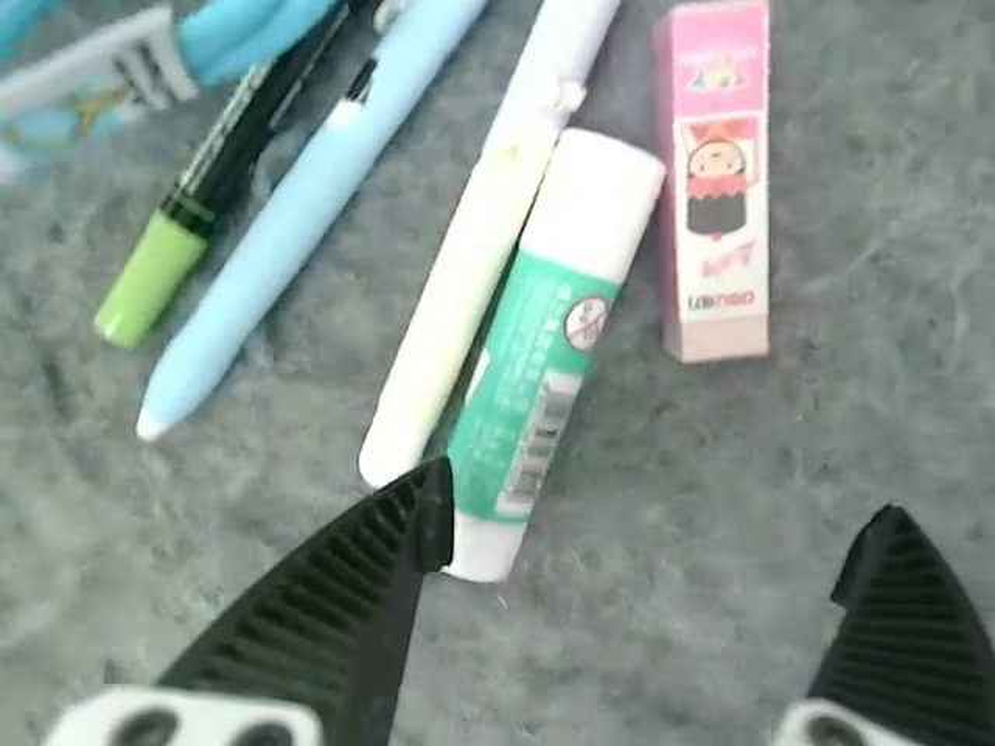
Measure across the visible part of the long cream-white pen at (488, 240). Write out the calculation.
True size ≈ 1.3 cm
Endpoints: (450, 224), (510, 249)
Size in pixels = sqrt((510 - 450)^2 + (249 - 224)^2) = 65 px
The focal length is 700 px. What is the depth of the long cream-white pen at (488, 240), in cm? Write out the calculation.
Distance from the camera = focal length * true size / size in pixels = 700 * 1.3 / 65 = 14.0 cm
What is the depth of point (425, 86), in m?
0.131
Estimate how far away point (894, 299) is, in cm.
14.0
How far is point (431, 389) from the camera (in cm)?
14.0
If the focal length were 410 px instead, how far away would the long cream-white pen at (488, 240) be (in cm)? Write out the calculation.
Distance from the camera = focal length * true size / size in pixels = 410 * 1.3 / 65 = 8.2 cm
